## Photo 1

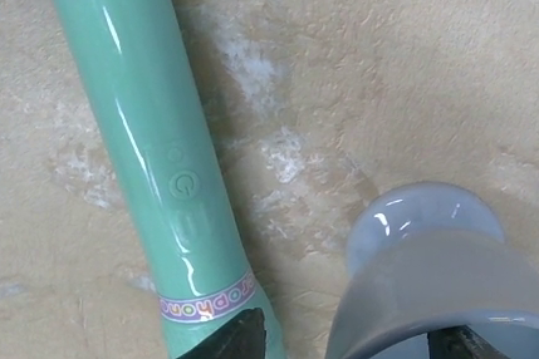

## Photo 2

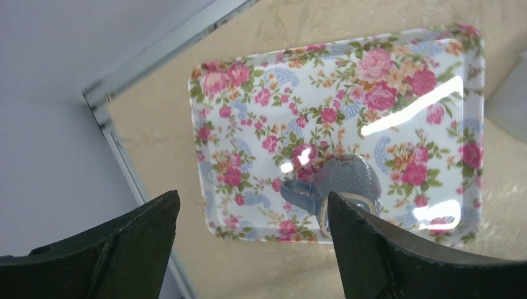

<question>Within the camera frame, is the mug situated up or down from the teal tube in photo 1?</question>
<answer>down</answer>
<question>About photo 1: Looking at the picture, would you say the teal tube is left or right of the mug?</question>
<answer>left</answer>
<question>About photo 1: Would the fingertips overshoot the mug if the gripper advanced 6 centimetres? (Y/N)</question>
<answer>Y</answer>
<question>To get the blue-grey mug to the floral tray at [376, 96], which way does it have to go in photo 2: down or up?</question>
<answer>up</answer>
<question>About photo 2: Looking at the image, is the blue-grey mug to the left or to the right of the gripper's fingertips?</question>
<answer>right</answer>
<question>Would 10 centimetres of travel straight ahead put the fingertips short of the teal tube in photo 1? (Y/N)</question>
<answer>N</answer>
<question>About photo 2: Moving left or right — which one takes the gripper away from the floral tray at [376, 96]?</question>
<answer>left</answer>
